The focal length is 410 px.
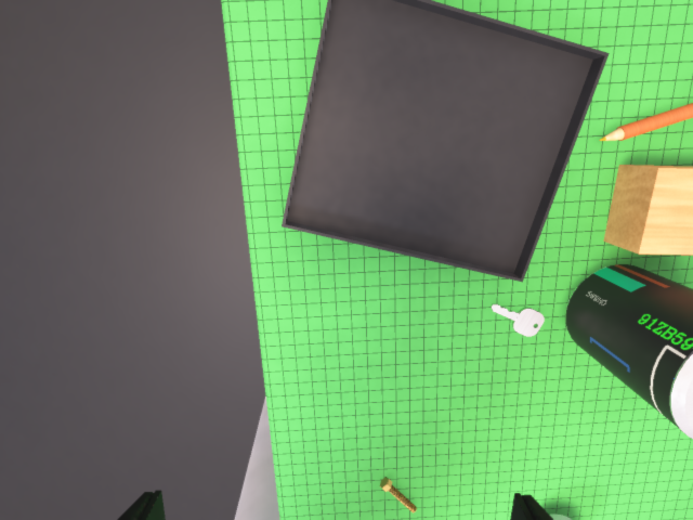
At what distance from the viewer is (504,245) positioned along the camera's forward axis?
0.298m

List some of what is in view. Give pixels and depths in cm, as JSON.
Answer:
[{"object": "block", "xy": [652, 210], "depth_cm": 26.0}, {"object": "key", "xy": [522, 319], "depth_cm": 31.4}, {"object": "can", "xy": [639, 335], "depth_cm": 24.2}, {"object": "pen", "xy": [651, 124], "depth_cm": 27.1}, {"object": "tray", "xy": [437, 132], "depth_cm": 27.4}, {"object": "bolt", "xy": [396, 494], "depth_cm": 35.1}]

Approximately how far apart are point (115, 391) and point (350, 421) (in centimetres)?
91.4

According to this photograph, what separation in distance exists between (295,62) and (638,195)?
0.239 m

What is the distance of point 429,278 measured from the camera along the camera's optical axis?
0.306 m

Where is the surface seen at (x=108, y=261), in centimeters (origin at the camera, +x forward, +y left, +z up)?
(92.8, 53.7, -0.4)

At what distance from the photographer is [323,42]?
0.251 m

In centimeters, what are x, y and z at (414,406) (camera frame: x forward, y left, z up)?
(33.6, -5.5, -12.0)

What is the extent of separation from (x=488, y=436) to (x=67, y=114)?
95.9 cm

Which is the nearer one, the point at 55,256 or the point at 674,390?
the point at 674,390

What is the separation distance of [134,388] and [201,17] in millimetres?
855

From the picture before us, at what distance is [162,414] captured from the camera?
104.3 cm

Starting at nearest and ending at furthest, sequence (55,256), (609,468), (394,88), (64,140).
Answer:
1. (394,88)
2. (609,468)
3. (64,140)
4. (55,256)

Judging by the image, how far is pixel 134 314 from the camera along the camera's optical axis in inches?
38.02

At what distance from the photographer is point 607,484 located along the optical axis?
0.366m

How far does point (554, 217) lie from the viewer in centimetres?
29.6

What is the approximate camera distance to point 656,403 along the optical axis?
0.759 feet

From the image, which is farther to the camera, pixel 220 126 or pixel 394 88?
pixel 220 126
